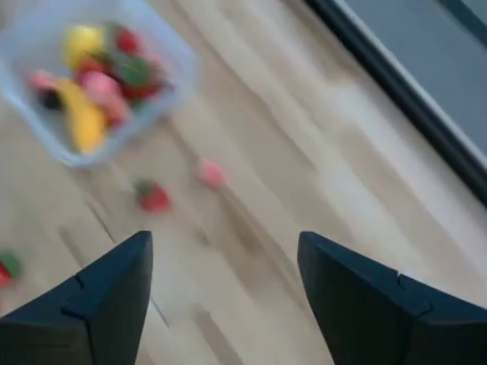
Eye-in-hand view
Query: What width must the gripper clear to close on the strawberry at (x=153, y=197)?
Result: 33 millimeters
